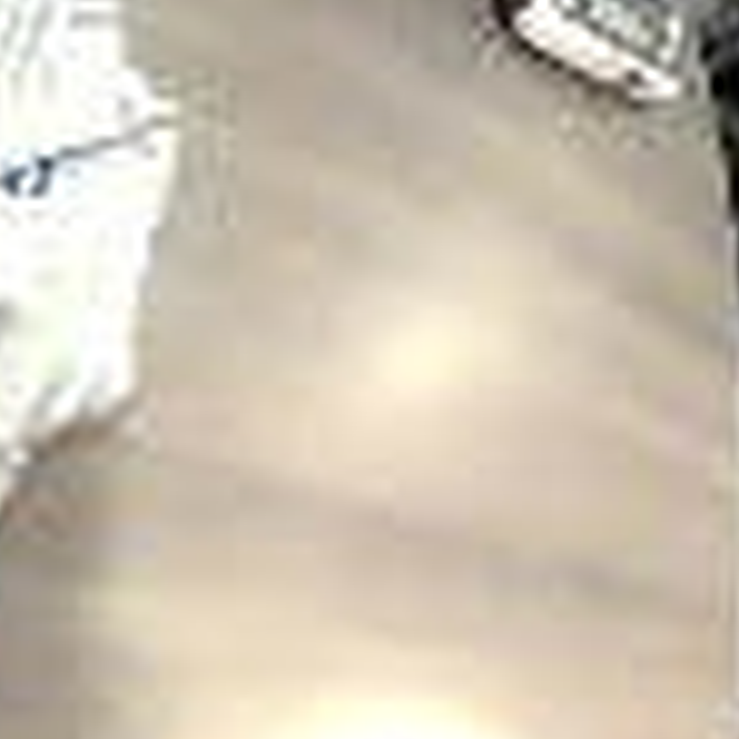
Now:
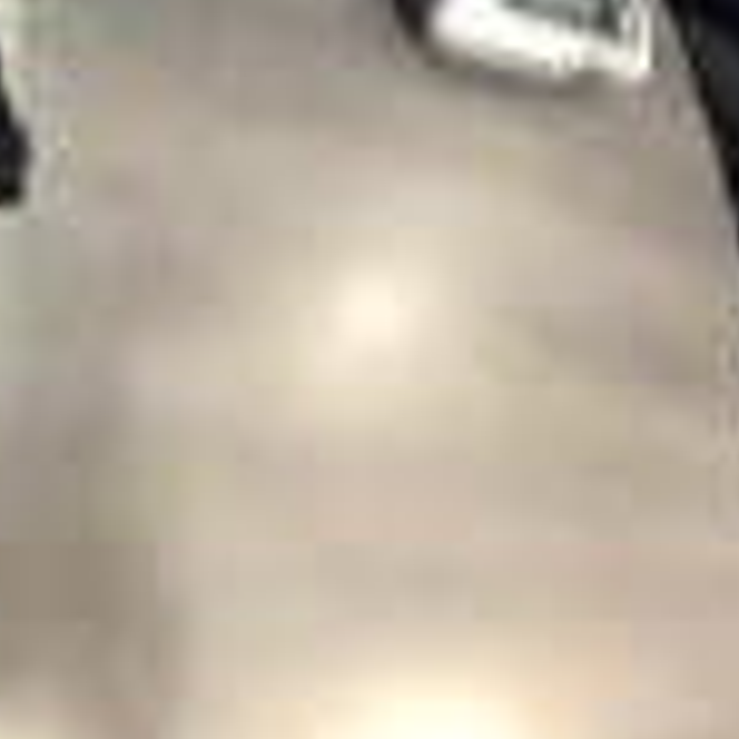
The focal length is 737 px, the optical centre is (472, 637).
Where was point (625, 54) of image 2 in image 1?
[664, 77]
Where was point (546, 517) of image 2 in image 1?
[547, 364]
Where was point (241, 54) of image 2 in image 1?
[381, 3]
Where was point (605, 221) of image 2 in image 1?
[626, 191]
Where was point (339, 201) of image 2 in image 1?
[431, 111]
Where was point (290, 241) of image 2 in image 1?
[393, 122]
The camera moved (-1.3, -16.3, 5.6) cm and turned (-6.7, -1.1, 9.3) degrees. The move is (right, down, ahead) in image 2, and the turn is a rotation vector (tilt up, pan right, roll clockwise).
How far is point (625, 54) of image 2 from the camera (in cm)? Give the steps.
Same point in image 1: (664, 77)
Lens distortion: too large to triangulate
Depth by eye ≈ 36.8 cm
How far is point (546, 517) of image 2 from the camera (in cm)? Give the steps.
Same point in image 1: (547, 364)
Lens distortion: too large to triangulate
Depth by eye ≈ 35.2 cm
